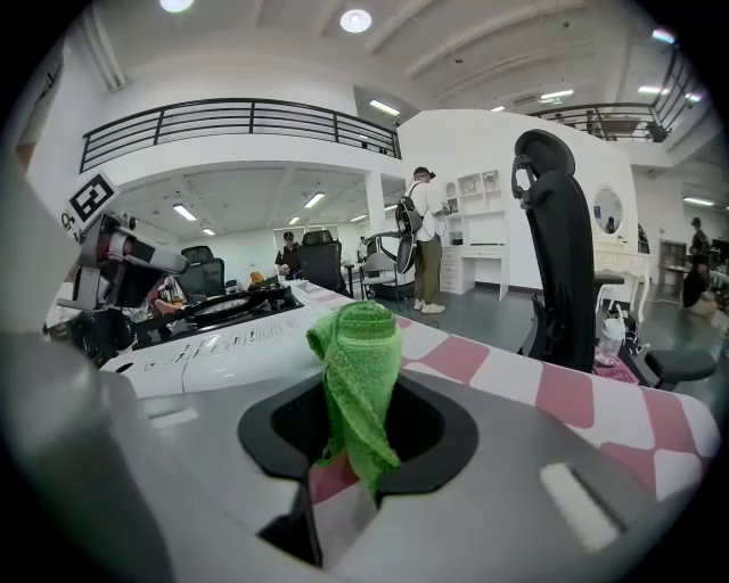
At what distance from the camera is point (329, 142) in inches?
94.34

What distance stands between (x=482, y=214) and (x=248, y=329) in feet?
10.247

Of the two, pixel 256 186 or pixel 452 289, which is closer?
pixel 452 289

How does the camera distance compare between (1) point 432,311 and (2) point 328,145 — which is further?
(2) point 328,145

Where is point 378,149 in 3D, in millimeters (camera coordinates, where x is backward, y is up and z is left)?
(-3243, 3013, -339)

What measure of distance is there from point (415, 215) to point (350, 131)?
2.660m

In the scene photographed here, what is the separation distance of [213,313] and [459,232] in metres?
3.173

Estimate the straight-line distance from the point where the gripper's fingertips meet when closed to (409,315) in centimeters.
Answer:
204.2

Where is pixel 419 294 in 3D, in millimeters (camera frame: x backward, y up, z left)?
(-2080, -124, -703)

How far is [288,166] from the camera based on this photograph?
2.336 meters

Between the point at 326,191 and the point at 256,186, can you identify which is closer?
the point at 256,186

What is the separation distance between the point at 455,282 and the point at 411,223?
4.519ft

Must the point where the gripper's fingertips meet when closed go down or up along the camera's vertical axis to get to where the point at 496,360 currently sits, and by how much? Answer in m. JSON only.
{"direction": "down", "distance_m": 0.039}

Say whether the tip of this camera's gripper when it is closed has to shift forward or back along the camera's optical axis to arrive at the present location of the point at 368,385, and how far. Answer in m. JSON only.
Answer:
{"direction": "back", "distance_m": 0.032}

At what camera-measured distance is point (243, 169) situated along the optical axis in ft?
7.352

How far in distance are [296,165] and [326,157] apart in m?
0.504

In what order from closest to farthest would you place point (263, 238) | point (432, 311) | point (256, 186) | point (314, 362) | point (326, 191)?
point (314, 362), point (432, 311), point (256, 186), point (326, 191), point (263, 238)

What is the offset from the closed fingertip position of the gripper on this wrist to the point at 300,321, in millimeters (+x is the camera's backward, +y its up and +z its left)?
(-41, 19, 50)

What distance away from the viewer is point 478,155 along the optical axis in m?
2.017

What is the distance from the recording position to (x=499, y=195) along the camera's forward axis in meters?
1.962

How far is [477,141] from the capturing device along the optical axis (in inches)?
76.46

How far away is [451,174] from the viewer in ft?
8.152

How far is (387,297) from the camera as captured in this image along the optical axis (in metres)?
2.664

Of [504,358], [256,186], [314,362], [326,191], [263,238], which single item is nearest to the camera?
[314,362]

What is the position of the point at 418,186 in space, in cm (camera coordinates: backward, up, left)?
(-167.9, 107.7, -60.2)

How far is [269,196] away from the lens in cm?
366.8

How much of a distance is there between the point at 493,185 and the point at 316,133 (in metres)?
3.102
